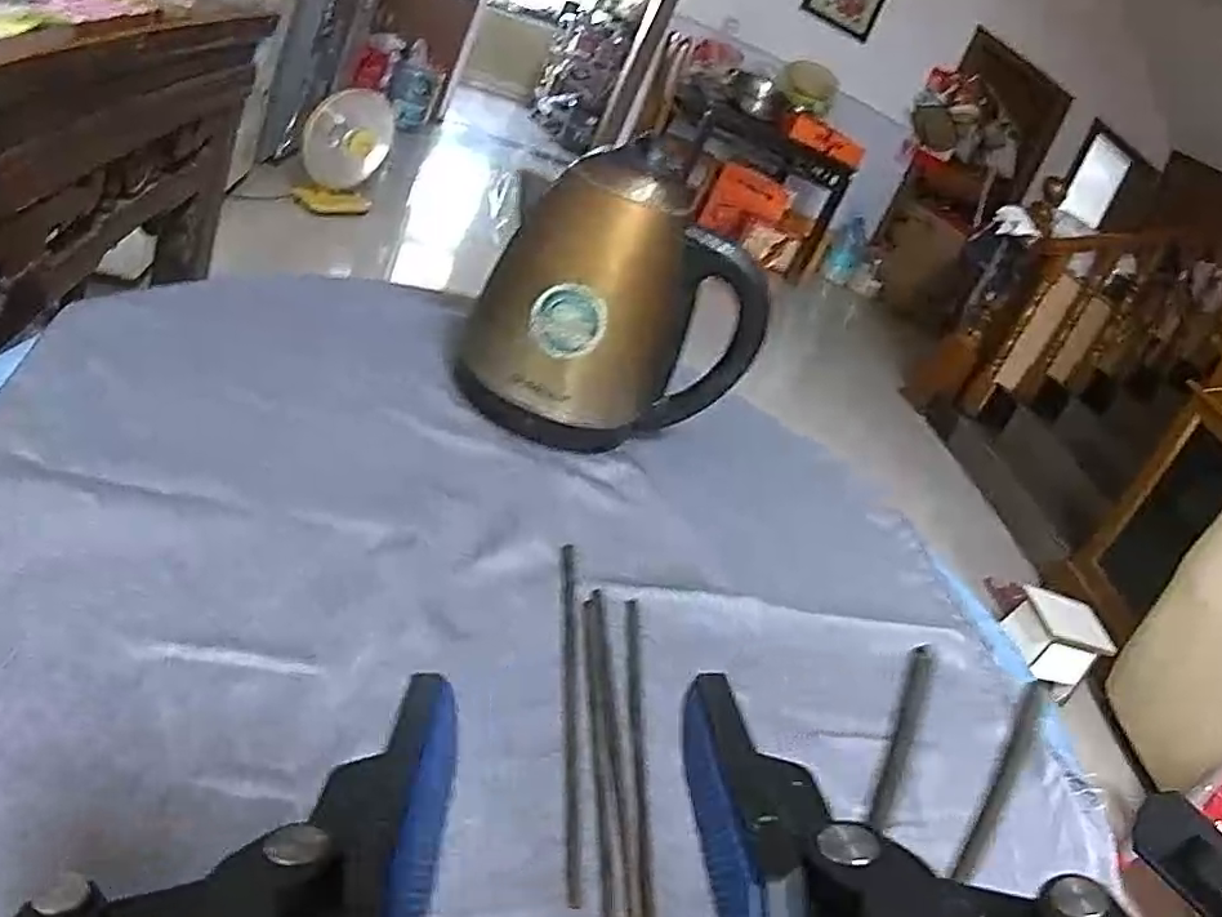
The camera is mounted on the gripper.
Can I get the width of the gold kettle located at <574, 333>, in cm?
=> 21.0 cm, roughly.
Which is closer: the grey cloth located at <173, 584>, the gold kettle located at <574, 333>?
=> the grey cloth
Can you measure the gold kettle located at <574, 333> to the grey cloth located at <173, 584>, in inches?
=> Roughly 12.9 in.
